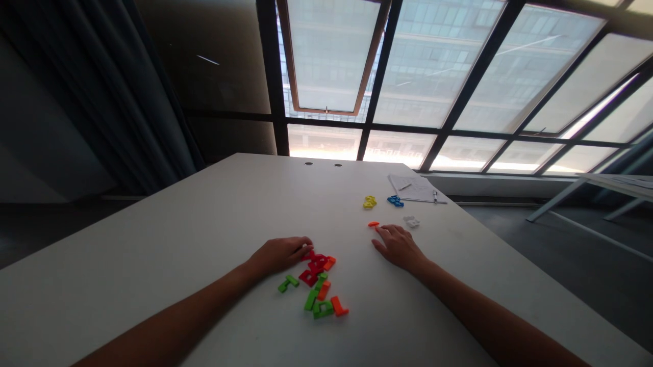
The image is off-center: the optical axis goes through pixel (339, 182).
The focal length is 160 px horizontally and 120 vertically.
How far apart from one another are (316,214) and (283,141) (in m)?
1.275

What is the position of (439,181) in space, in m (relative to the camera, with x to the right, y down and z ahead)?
(1.112, -0.022, 1.775)

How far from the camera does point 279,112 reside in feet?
4.702

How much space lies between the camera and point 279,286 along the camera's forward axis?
324 mm

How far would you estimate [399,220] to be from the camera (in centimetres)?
56.8

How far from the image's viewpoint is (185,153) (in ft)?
4.899

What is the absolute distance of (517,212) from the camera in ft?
6.454

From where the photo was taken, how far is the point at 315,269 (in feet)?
1.195

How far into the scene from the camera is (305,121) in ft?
4.816

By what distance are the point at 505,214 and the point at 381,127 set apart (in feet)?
6.865

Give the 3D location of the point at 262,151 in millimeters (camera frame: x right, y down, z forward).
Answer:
(-786, -435, 1638)

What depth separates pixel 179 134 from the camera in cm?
136.0

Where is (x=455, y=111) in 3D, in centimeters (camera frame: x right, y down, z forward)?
(111.0, -91.5, 152.3)

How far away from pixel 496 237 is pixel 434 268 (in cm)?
34.0

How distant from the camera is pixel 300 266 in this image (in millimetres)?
370

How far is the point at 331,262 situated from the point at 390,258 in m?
0.149

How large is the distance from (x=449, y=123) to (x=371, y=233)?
1.816m
